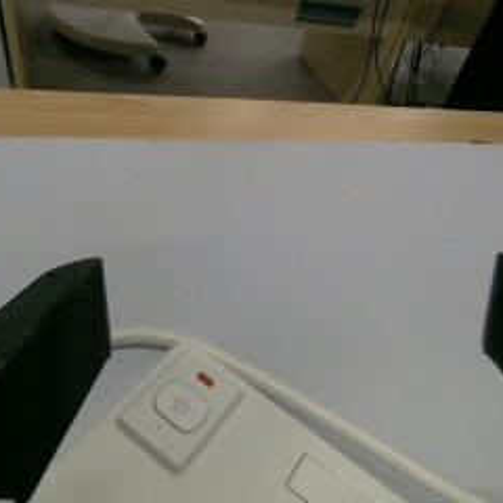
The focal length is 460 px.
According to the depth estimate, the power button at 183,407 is 15.9 centimeters from the camera.
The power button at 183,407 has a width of 1.2 centimeters.
